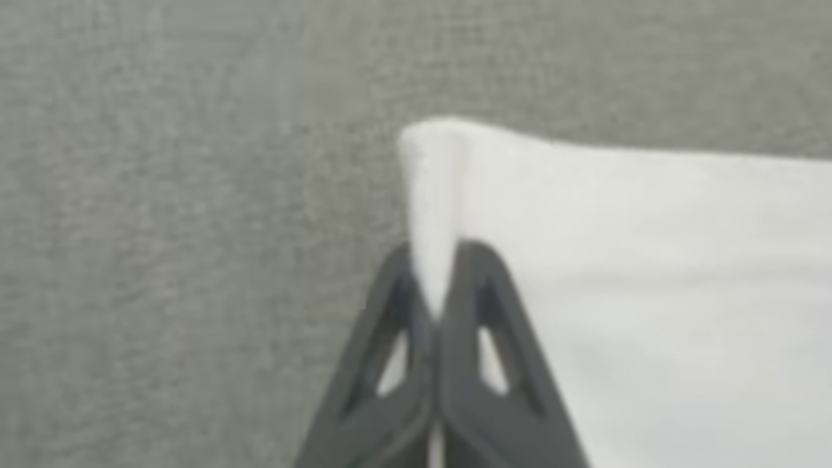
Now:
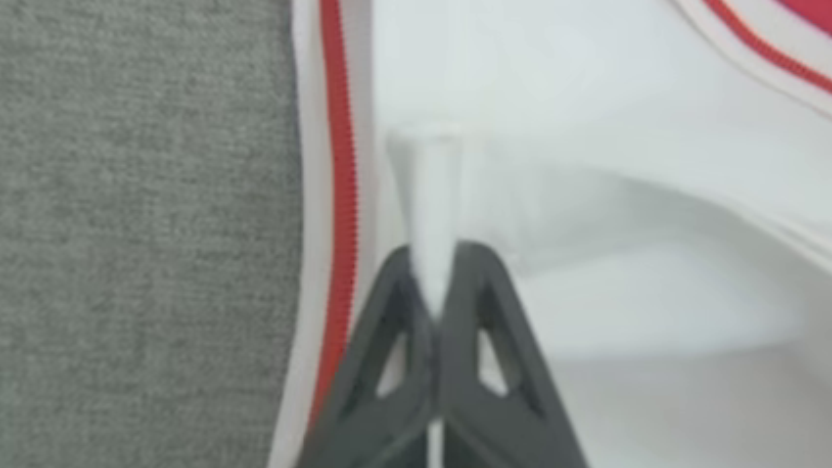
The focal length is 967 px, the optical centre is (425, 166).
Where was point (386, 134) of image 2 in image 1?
moved
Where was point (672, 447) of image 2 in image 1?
out of view
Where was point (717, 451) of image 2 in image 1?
out of view
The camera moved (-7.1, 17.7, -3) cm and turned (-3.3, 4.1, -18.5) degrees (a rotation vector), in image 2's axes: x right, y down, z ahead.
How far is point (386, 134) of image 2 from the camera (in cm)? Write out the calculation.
Match in image 1: it moved, so can't triangulate
Estimated depth: about 13.3 cm
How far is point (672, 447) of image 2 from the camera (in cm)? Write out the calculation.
Match in image 1: out of view, so can't triangulate
Estimated depth: about 14.6 cm
